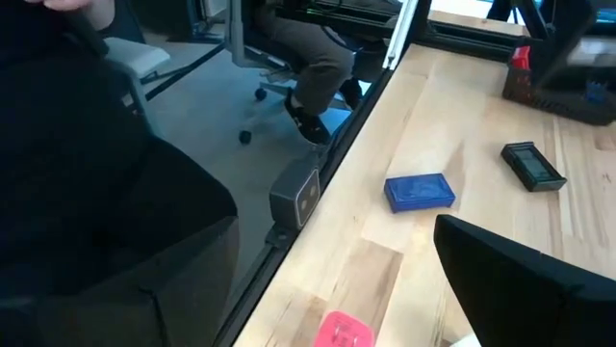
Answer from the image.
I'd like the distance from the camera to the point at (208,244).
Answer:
The point at (208,244) has a depth from the camera of 8.1 cm.
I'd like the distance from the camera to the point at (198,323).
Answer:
The point at (198,323) has a depth from the camera of 7.6 cm.
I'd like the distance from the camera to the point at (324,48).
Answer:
The point at (324,48) has a depth from the camera of 102.7 cm.
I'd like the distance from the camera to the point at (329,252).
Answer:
The point at (329,252) has a depth from the camera of 28.5 cm.
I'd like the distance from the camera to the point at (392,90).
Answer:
The point at (392,90) has a depth from the camera of 46.6 cm.
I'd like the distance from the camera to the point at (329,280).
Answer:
The point at (329,280) has a depth from the camera of 26.7 cm.
